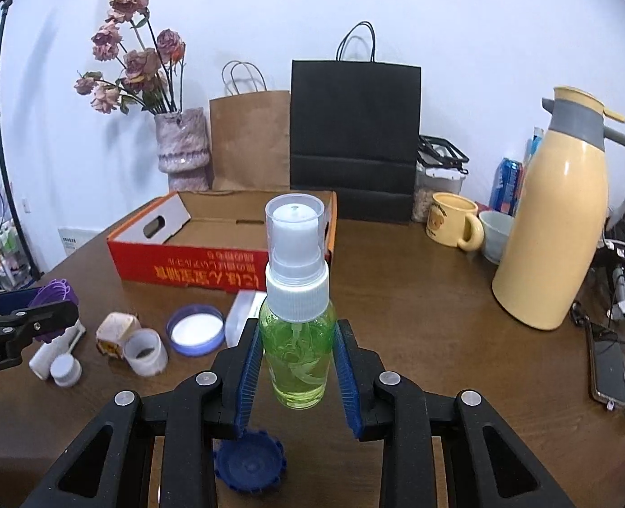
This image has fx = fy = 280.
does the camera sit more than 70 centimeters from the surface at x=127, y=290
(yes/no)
no
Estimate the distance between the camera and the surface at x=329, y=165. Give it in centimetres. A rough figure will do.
53
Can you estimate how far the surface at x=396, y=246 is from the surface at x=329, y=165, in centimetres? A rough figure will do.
20
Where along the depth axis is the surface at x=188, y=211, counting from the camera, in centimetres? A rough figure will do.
54
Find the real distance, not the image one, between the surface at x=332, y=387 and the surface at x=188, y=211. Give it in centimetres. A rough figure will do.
47
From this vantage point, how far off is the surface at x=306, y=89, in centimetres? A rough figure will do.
46
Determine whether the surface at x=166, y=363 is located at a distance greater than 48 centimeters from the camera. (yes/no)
no
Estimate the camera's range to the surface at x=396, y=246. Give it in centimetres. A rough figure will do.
47
